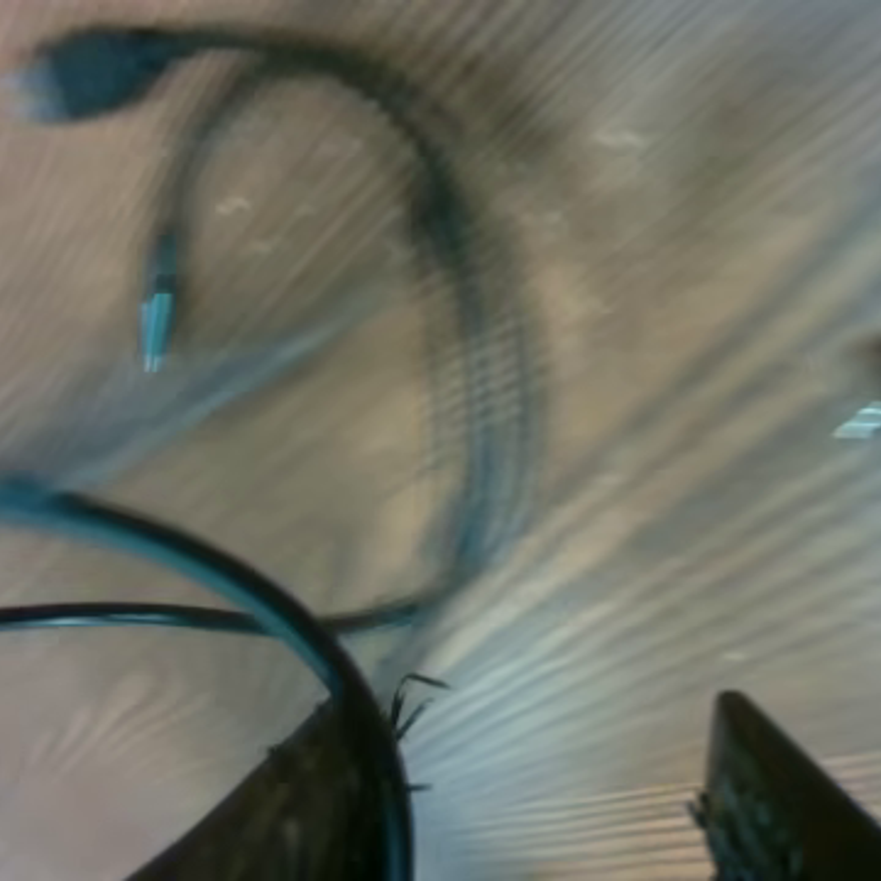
Query: Along the approach direction, how far must the gripper still advance to reach the small black plug at pixel [91, 69] in metres? Tell me briefly.
Result: About 0.127 metres along the axis.
Query: how far is the small black plug at pixel [91, 69] off the gripper centerline, left or right in metres? Answer in a sentence.
Result: That's 0.109 metres to the left.
Query: Should the arm shift up or down, in the image from its camera, to be aimed at the small black plug at pixel [91, 69]? Tell me briefly.
Result: Looks like up.
